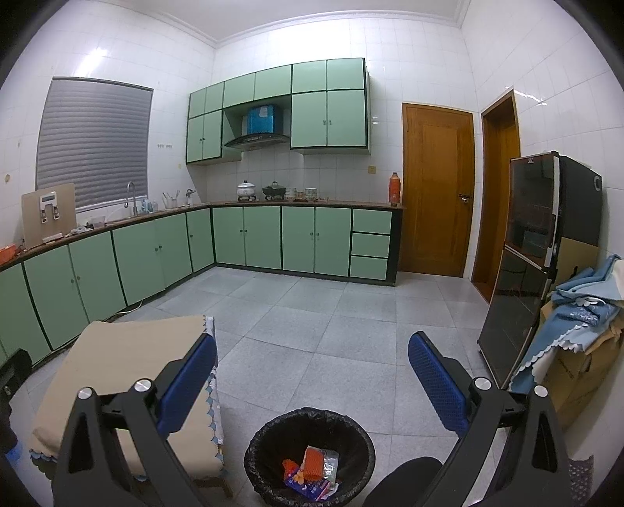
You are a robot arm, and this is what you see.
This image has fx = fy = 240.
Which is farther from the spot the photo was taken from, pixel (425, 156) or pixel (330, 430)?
pixel (425, 156)
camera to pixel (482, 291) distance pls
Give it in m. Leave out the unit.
2.15
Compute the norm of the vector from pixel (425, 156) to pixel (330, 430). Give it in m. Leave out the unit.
2.76
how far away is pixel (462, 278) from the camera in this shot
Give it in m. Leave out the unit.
2.57
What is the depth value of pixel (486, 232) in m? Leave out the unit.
2.24
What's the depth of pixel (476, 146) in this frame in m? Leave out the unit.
2.08
